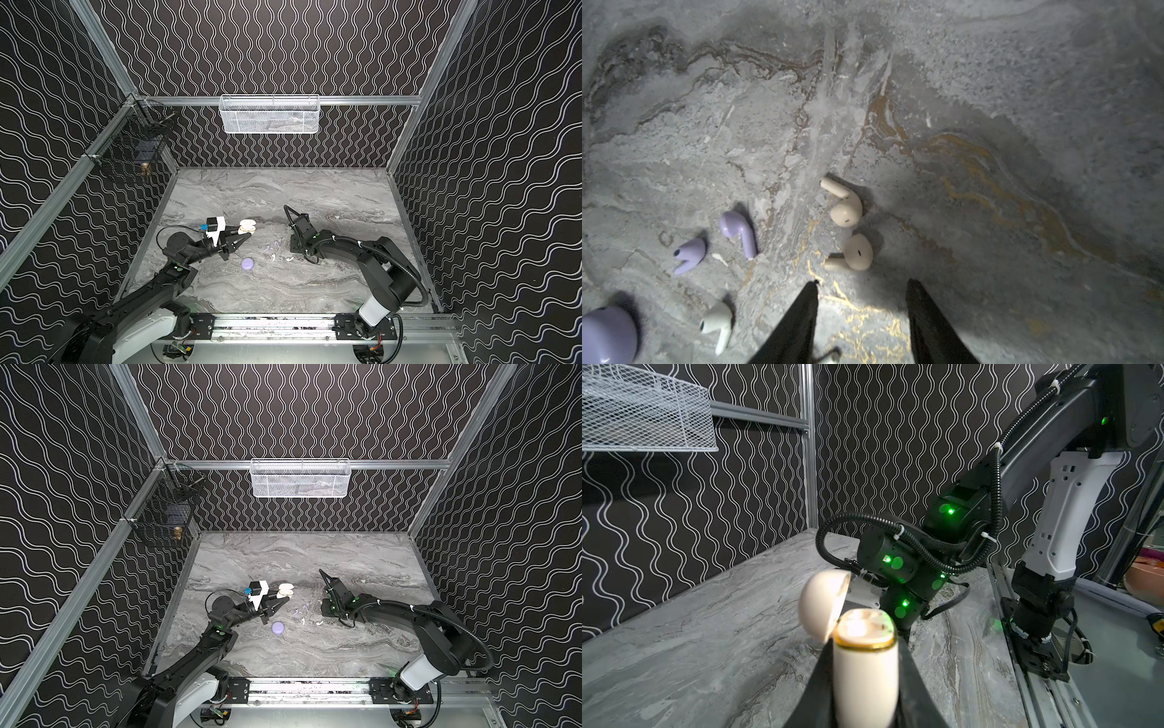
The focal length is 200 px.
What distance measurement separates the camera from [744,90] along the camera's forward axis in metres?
0.137

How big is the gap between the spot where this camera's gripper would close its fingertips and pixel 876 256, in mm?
25

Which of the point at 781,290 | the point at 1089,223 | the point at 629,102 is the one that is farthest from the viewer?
the point at 629,102

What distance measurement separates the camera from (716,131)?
14.2cm

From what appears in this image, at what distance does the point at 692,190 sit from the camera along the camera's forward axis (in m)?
0.147

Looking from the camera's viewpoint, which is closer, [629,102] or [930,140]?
[930,140]

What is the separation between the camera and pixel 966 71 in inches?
4.14

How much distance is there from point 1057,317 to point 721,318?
0.187 meters

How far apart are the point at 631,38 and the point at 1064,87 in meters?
0.295

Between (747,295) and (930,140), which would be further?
(747,295)

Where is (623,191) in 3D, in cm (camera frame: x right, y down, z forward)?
(-19.3, 1.1, 16.3)

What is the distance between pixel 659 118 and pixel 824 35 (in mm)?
140

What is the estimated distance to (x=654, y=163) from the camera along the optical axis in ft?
0.510

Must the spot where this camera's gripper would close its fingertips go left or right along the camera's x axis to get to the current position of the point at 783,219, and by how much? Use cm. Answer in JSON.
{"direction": "left", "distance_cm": 5.0}

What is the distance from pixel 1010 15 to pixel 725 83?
0.570 feet

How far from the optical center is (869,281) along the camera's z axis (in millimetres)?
116

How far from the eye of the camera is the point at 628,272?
0.530ft

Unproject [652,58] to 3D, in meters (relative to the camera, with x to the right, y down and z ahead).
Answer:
(-0.162, -0.085, 0.157)

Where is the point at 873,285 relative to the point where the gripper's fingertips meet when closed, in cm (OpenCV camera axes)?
(0.7, 0.7, 2.1)

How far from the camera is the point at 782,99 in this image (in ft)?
0.427

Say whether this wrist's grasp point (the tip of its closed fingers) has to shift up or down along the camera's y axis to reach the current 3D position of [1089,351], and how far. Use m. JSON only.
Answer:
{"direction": "down", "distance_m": 0.024}

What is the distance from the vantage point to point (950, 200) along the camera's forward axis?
0.107 meters

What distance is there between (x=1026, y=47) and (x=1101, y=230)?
8.6 cm

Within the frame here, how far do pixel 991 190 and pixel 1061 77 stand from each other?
5.8cm

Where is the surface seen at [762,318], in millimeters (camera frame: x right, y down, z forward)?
(-65, 86, 133)

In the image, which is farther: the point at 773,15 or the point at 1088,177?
the point at 773,15

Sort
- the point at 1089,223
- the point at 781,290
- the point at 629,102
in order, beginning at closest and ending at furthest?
1. the point at 1089,223
2. the point at 781,290
3. the point at 629,102
